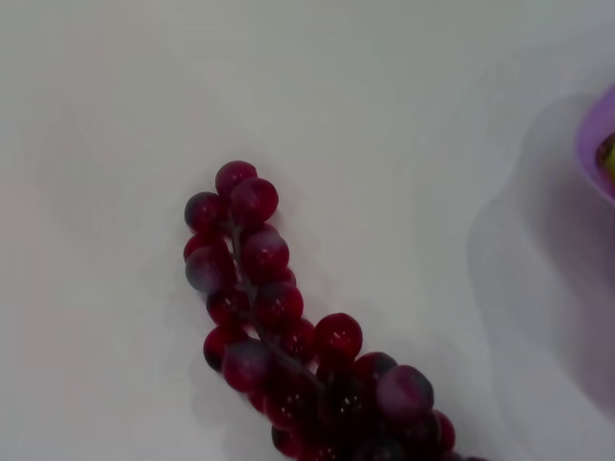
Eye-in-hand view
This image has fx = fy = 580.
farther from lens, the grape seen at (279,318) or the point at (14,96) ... The point at (14,96)
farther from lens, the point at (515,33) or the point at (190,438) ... The point at (515,33)
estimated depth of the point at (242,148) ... 229 mm
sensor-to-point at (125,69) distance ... 242 mm
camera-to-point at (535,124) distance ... 233 mm
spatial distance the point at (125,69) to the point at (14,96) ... 46 mm
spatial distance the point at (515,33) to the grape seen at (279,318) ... 157 mm
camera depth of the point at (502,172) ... 226 mm
